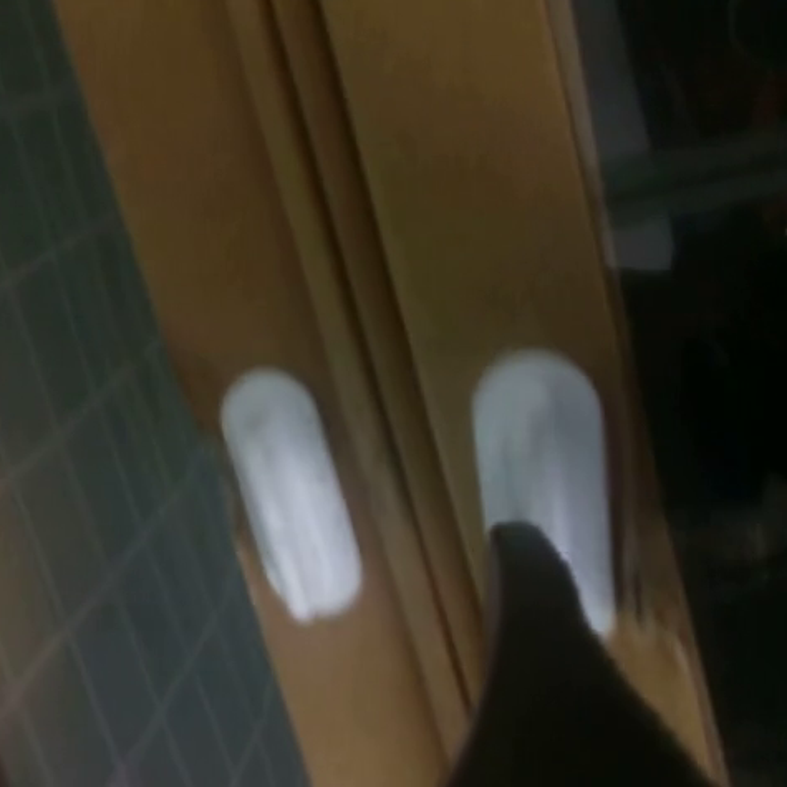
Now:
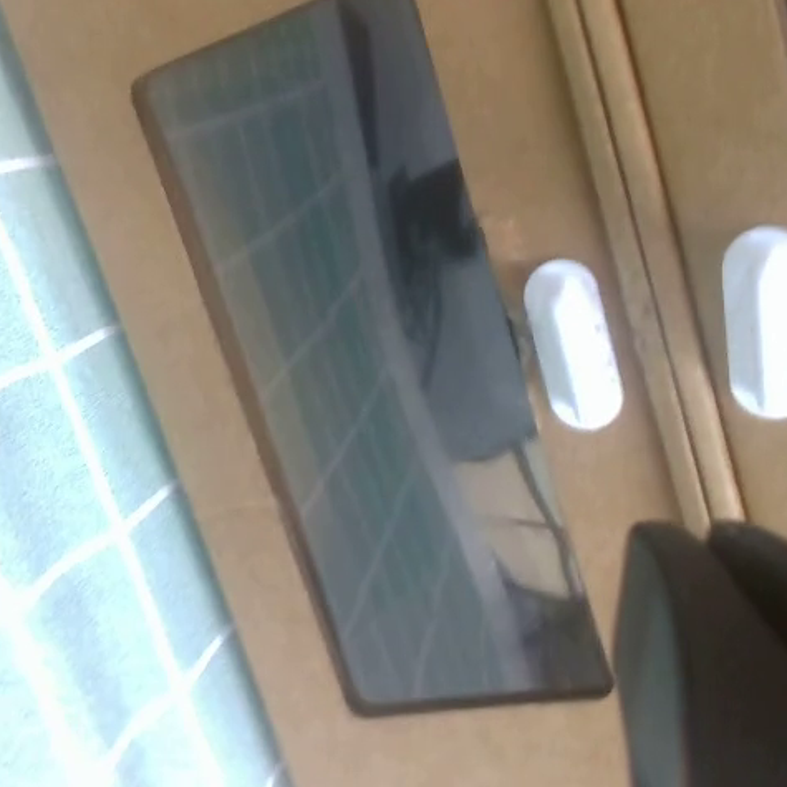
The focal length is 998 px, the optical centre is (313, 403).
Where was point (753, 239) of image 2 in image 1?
[518, 366]
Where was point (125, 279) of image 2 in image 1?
out of view
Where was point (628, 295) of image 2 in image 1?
[357, 429]
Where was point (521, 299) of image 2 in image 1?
[216, 421]
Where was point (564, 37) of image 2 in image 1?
[247, 46]
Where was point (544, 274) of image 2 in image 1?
[247, 388]
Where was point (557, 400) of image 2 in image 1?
[268, 568]
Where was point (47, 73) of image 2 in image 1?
out of view
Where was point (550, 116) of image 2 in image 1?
[238, 164]
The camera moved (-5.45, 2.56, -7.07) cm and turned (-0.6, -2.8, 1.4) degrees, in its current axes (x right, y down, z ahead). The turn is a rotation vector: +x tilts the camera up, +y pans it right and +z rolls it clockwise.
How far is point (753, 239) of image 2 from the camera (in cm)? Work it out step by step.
Match in image 1: (518, 366)
Lens distortion: small
Corrected for the turn = (518, 366) rotated by (0.6, 2.8, -1.4) degrees = (568, 349)
Disparity in x = 568 - 753 = -185 px
Pixels from centre = 568 - 313 = 255 px
Depth = (focal length × move right - pixels from centre × move ahead) / disparity = (998 × (-5.45) - 255 × (-7.07)) / (-185) = (-5439.1 - (-1802.85)) / (-185) = -3636.25 / (-185) = 19.7 cm
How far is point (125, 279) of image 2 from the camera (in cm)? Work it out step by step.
Match in image 1: out of view, so can't triangulate
Estimated depth ≈ 26.4 cm
